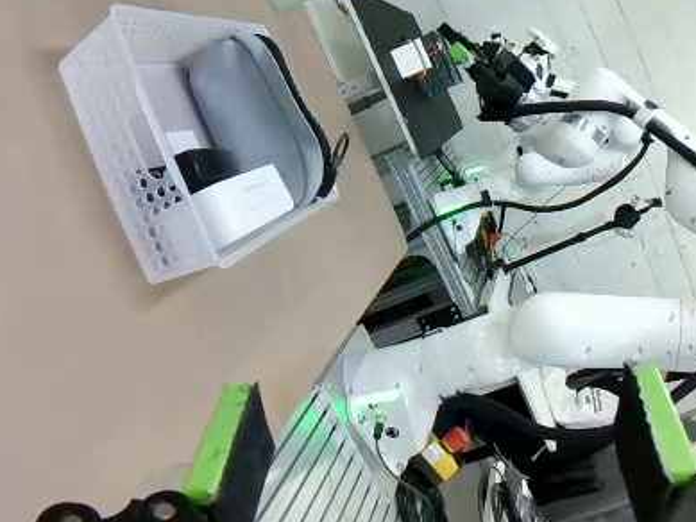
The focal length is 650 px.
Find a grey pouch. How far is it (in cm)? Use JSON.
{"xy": [256, 115], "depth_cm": 64.1}
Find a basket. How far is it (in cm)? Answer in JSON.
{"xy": [126, 75], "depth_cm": 44.0}
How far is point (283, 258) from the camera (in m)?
0.704
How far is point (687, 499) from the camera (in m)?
0.088
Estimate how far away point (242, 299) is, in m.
0.594
